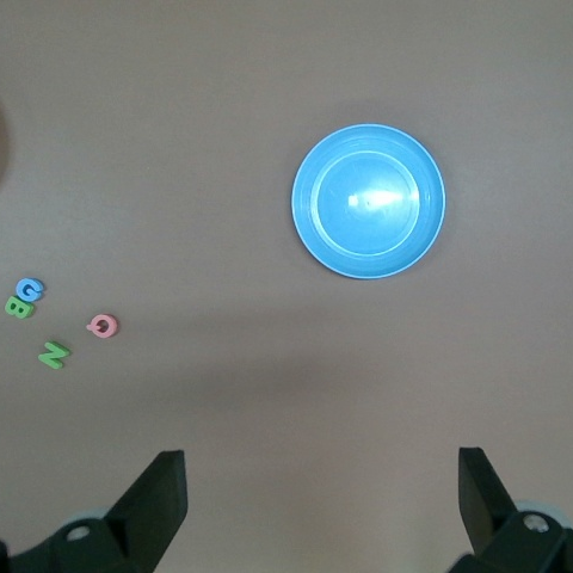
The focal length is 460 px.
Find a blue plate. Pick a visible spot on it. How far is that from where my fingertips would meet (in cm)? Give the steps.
Where the fingertips would meet: at (322, 456), depth ≈ 16.4 cm
Blue plate: at (369, 191), depth ≈ 61.4 cm
Ahead = object depth - fingertip depth = 61.4 - 16.4 = 45.0 cm
Right of the fingertips ≈ 3.3 cm
Down from the fingertips ≈ -18.8 cm
Distance = √(ahead² + right² + down²) = √(45.0² + 3.3² + (-18.8)²) = 48.9 cm
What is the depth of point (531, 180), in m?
0.61
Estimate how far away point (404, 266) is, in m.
0.61
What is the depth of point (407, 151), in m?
0.60
